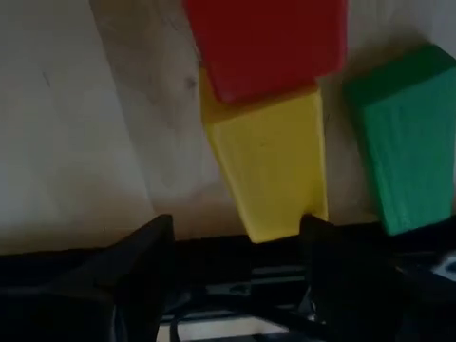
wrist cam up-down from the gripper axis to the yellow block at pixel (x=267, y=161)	2.8 cm up
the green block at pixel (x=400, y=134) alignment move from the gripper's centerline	5.3 cm right, 3.2 cm up
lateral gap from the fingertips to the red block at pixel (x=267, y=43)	0.2 cm right
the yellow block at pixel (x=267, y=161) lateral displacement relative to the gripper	0.6 cm right
